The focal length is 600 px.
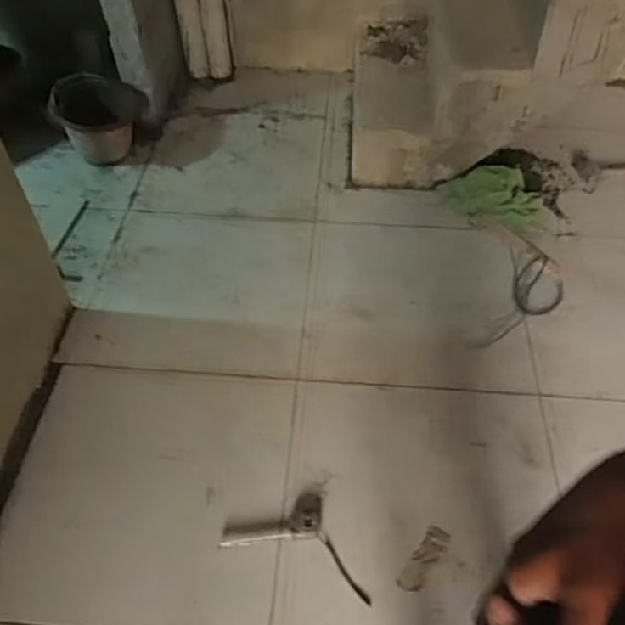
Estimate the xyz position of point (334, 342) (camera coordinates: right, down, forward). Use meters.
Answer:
(0.061, 0.085, 1.704)

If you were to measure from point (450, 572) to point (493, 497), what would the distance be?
21.4cm

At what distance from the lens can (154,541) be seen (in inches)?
51.44

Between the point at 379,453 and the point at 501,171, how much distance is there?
3.805 ft

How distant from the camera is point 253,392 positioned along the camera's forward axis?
158.7cm

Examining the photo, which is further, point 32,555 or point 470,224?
point 470,224

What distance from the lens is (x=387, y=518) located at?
136.9 cm

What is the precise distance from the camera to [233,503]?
1.379 metres

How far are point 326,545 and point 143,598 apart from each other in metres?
0.391

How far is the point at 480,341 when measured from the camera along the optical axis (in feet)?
5.657

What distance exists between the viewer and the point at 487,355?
5.547ft

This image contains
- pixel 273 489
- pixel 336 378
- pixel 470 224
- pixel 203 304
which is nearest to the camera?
pixel 273 489

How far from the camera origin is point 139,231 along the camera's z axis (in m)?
2.028

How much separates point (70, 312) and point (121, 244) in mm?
326

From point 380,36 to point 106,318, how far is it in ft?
5.126

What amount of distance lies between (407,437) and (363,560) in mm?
332

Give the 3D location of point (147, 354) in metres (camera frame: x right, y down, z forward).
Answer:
(-0.454, 0.116, 1.664)

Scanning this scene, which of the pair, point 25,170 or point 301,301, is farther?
point 25,170

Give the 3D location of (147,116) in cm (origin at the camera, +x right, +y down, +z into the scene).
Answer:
(-66.7, -79.1, 244.3)

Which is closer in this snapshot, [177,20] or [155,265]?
[155,265]

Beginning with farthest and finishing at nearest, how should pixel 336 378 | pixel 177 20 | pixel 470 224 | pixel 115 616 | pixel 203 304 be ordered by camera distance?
pixel 177 20
pixel 470 224
pixel 203 304
pixel 336 378
pixel 115 616

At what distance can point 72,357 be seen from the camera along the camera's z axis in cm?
166.5

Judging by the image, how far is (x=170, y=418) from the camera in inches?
60.03
